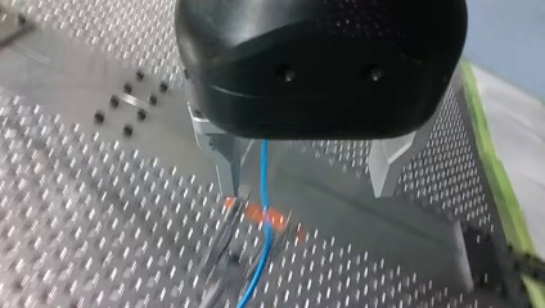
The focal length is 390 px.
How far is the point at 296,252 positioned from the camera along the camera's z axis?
386mm

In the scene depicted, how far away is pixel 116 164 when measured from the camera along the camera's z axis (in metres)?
0.37

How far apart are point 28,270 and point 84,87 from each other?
21.5 cm

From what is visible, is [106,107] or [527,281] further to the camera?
[527,281]

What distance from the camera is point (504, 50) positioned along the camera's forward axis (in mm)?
1098

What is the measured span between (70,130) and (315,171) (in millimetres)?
270

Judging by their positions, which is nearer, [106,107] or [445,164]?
[106,107]

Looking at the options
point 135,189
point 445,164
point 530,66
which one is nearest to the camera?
point 135,189

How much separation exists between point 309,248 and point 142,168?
0.18 metres

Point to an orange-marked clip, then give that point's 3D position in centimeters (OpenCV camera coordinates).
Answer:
(265, 217), at (-1.2, 5.3, 40.1)

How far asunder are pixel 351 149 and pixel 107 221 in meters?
0.33

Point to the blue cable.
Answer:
(264, 186)

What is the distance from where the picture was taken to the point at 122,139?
1.291 feet

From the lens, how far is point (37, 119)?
368mm

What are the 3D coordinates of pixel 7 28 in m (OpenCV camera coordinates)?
(-0.297, -0.151, 0.428)

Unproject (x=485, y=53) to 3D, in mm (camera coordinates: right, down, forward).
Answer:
(600, -326, 1130)

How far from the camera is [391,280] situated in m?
0.41

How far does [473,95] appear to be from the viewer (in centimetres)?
86.4

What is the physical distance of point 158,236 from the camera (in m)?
0.34
